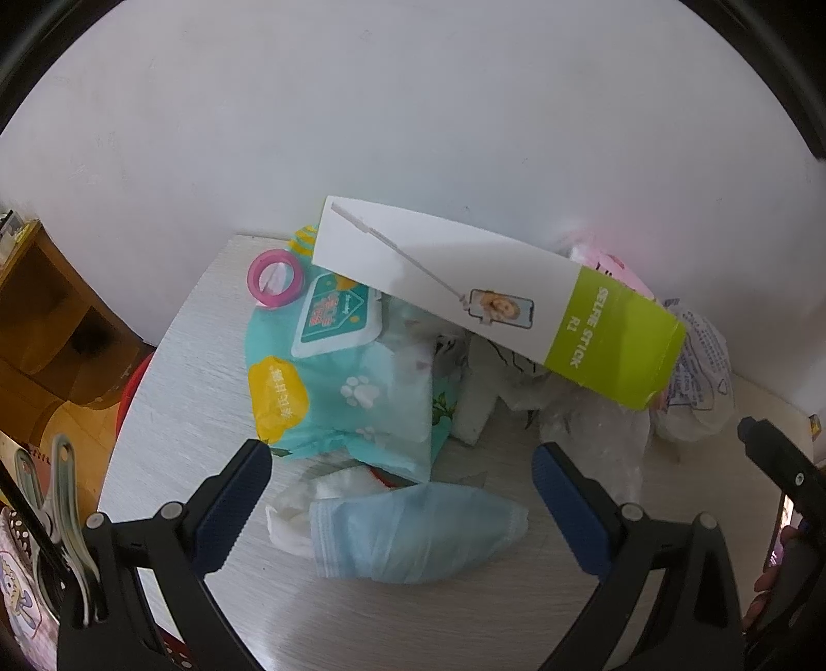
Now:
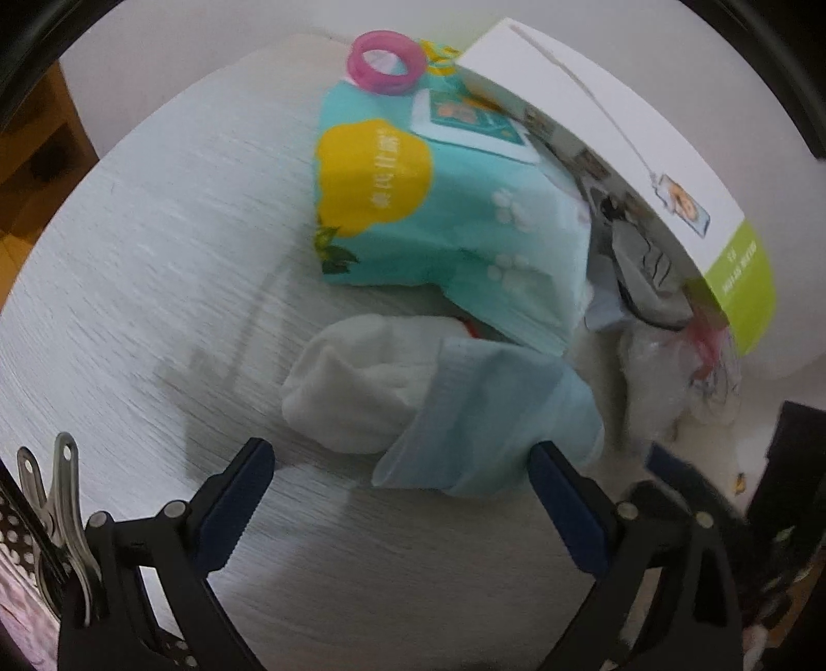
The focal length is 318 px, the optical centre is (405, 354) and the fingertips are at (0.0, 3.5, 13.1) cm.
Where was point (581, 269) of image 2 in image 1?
[424, 414]
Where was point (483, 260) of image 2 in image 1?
[352, 433]
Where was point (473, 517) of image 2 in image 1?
[420, 595]
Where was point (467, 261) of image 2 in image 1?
[346, 435]
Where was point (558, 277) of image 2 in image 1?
[399, 432]
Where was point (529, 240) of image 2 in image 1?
[372, 412]
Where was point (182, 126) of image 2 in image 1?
[178, 364]
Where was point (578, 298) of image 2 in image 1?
[425, 438]
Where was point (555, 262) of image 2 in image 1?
[395, 420]
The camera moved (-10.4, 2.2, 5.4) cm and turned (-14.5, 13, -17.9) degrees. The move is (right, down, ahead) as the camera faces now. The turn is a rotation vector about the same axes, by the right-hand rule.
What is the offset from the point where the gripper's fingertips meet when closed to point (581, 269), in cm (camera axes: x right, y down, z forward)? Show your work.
Same point in image 1: (424, 414)
Lens distortion: too large to triangulate
Estimated depth ≈ 12.1 cm
Right of the camera ≈ 7.8 cm
Down from the camera ≈ -3.7 cm
From the fingertips = (right, down, depth) - fingertips = (7.8, -3.7, 12.1) - (0.0, 3.5, 13.1) = (7.8, -7.2, -1.0) cm
Between the fingers? no
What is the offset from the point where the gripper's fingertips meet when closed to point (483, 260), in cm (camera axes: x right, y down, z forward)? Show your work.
Same point in image 1: (352, 433)
Lens distortion: small
Corrected for the turn = (352, 433) rotated by (14.5, -13, 17.9) degrees = (266, 322)
Shift in x = 266 - 483 = -217 px
Pixels from centre = 266 - 405 = -139 px
Depth = (focal length · move right - pixels from centre · move ahead) / shift = (318 · (-10.4) - (-139) · 5.4) / (-217) = (-3307.2 - (-750.6)) / (-217) = -2556.6 / (-217) = 11.8 cm
Right of the camera ≈ 3.1 cm
Down from the camera ≈ -3.7 cm
From the fingertips = (right, down, depth) - fingertips = (3.1, -3.7, 11.8) - (0.0, 3.5, 13.1) = (3.1, -7.2, -1.3) cm
Between the fingers? no
